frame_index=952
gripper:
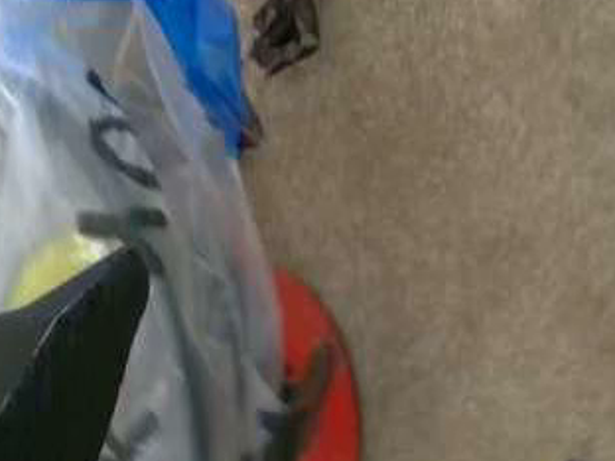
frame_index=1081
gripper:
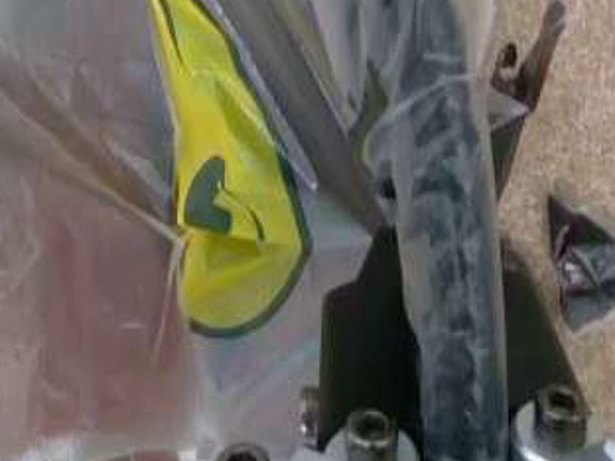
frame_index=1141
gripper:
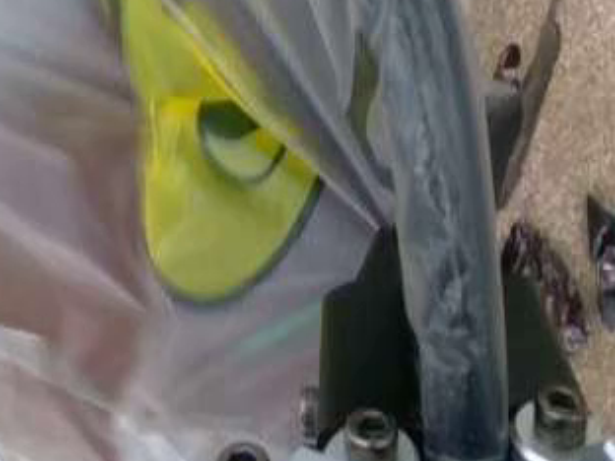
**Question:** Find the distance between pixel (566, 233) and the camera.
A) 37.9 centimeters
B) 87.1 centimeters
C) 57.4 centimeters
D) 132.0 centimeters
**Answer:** A

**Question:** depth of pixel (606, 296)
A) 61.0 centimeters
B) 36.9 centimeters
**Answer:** B

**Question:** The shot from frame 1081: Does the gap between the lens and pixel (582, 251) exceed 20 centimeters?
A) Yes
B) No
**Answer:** A

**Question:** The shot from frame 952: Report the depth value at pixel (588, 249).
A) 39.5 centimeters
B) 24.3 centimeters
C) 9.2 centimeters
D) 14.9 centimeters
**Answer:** A

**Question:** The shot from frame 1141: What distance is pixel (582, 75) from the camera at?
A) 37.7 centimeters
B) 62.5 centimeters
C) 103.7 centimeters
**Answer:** A

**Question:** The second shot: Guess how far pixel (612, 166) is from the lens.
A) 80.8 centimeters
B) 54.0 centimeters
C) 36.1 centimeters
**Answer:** C

